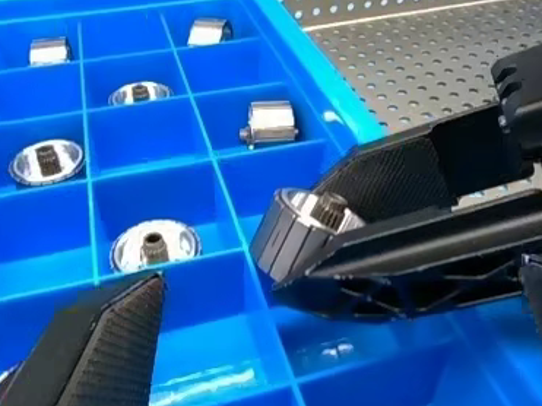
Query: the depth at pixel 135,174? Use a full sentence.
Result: The z-distance from the camera to pixel 135,174 is 0.223 metres.
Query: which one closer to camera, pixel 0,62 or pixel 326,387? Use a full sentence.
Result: Of pixel 0,62 and pixel 326,387, the one in front from the camera's view is pixel 326,387.
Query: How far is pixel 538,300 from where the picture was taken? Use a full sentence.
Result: From the viewpoint of this photo, pixel 538,300 is 0.101 metres away.
